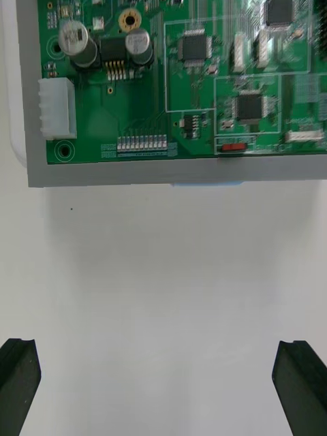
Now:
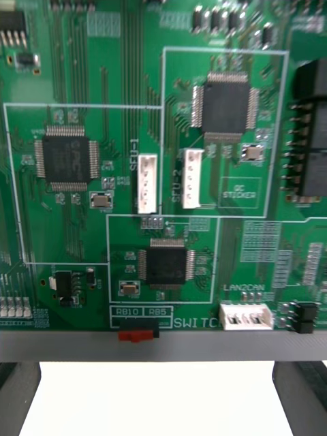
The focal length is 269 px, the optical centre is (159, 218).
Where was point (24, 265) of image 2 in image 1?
[165, 113]
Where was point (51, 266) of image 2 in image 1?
[181, 112]
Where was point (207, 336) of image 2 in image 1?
[278, 160]
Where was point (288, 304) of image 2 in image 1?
out of view
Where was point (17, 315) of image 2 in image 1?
[158, 146]
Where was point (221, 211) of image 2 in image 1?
[281, 70]
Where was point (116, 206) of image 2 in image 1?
[220, 72]
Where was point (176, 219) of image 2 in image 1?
[254, 77]
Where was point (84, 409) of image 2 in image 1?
[151, 380]
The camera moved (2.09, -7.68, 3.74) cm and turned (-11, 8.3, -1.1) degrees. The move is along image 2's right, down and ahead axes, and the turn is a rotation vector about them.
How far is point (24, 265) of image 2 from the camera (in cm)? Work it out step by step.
In image 1: (165, 113)
Lens distortion: small
Corrected for the turn = (165, 113) rotated by (11, -8.3, 1.1) degrees = (127, 46)
Parallax in y = 46 - 265 = -219 px
Pixels from centre = 46 - 218 = -172 px
Depth = (focal length * move down - pixels from centre * move ahead) / parallax = (269 * (-7.68) - (-172) * 3.74) / (-219) = (-2065.92 - (-643.28)) / (-219) = -1422.64 / (-219) = 6.5 cm
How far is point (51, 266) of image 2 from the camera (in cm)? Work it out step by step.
In image 1: (181, 112)
Lens distortion: small
Corrected for the turn = (181, 112) rotated by (11, -8.3, 1.1) degrees = (145, 47)
Parallax in y = 47 - 266 = -219 px
Pixels from centre = 47 - 218 = -171 px
Depth = (focal length * move down - pixels from centre * move ahead) / parallax = (269 * (-7.68) - (-171) * 3.74) / (-219) = (-2065.92 - (-639.54)) / (-219) = -1426.38 / (-219) = 6.5 cm
